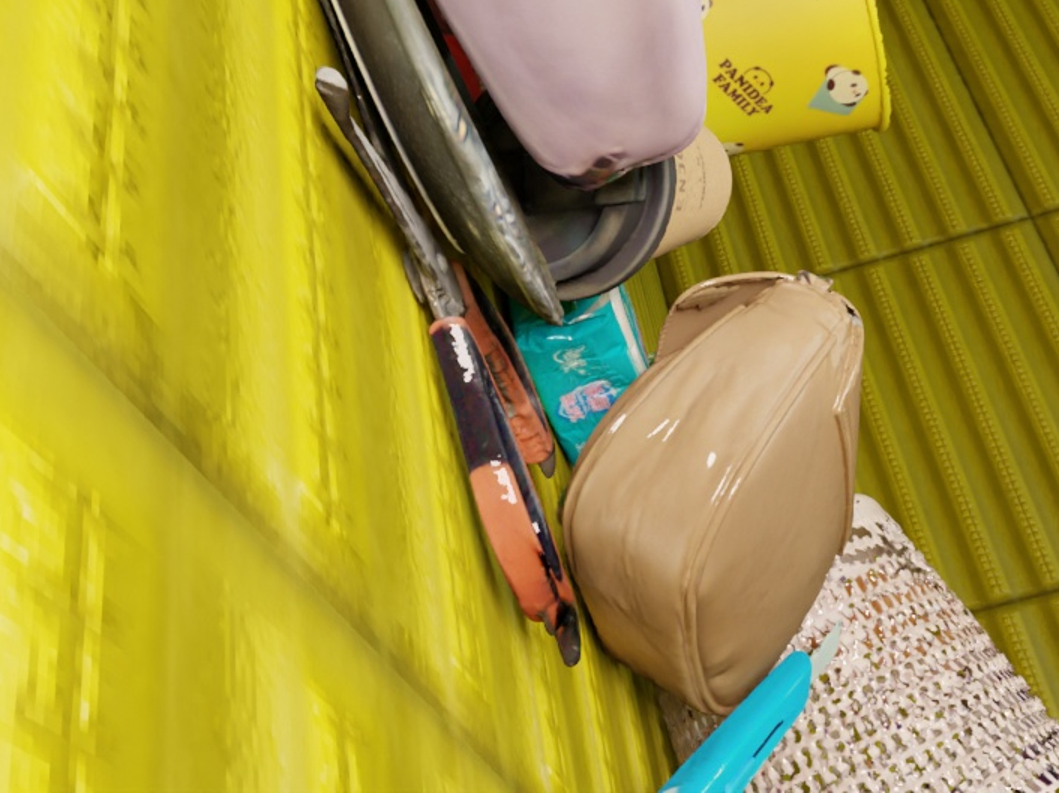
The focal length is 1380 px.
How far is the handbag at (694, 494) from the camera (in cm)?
57.7
